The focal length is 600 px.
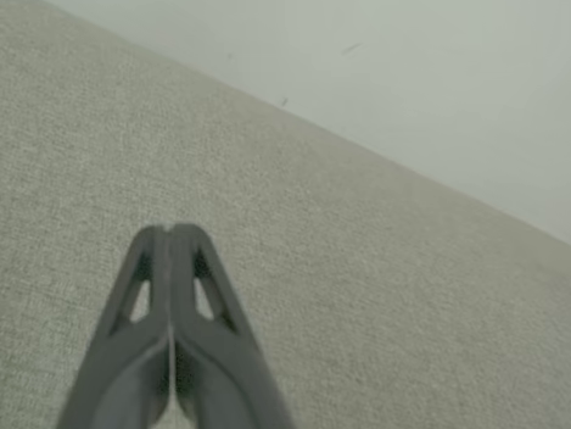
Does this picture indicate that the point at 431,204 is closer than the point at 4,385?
No

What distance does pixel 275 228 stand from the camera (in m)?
0.292

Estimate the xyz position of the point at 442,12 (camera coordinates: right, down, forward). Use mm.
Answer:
(175, -229, 712)

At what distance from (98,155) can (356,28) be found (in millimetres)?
511

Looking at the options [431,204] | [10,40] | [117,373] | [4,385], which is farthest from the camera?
[431,204]

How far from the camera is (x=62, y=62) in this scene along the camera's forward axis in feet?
1.005

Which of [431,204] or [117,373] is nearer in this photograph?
[117,373]

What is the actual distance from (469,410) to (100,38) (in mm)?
290

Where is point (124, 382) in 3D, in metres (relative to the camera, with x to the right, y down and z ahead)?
(-0.019, 0.020, 0.069)

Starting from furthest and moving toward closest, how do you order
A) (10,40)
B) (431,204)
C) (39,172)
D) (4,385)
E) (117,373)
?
(431,204) > (10,40) > (39,172) > (4,385) > (117,373)

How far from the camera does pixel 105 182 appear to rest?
0.244 metres

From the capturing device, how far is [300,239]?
298mm

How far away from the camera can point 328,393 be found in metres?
0.230

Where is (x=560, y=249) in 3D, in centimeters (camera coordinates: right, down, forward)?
(22.6, 2.8, 55.0)

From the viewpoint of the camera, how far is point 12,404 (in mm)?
154

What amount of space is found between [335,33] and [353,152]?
1.020 ft

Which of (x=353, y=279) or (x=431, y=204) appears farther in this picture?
(x=431, y=204)

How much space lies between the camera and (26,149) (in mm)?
230

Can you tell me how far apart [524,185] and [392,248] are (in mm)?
614

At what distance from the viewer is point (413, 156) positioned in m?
0.826

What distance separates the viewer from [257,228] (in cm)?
28.3

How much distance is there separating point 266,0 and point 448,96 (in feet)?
0.875

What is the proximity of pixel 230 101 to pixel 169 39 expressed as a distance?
31.7cm
